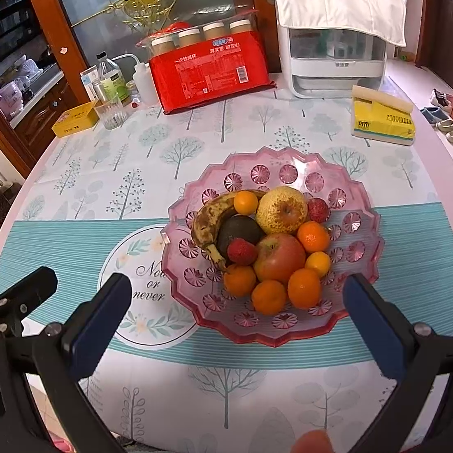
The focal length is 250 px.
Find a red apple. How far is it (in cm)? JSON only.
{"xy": [279, 258], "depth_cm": 28.6}
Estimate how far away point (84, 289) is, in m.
0.36
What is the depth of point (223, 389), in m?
0.25
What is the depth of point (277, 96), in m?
0.60
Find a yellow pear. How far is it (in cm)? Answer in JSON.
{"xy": [282, 208], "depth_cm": 31.8}
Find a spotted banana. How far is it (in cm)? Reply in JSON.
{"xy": [210, 217], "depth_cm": 32.5}
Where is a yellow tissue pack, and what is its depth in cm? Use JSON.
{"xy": [382, 120], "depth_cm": 42.0}
